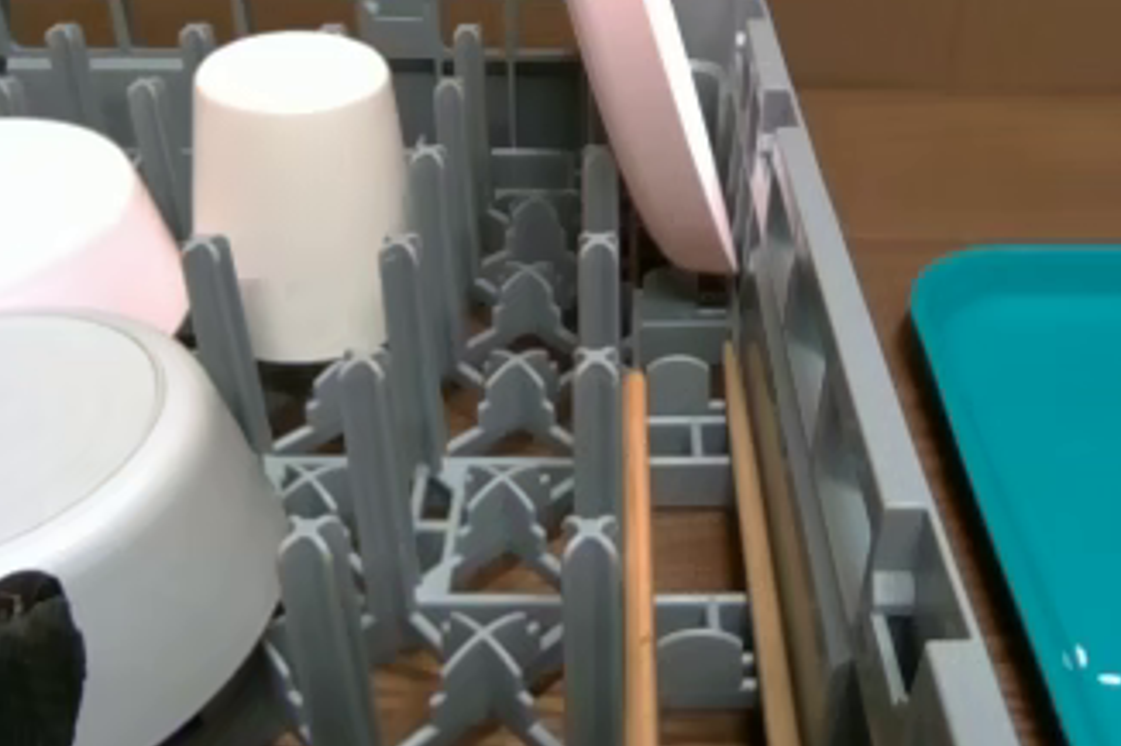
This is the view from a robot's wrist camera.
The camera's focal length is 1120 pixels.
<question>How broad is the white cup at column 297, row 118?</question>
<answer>Looks like 6.2 cm.</answer>
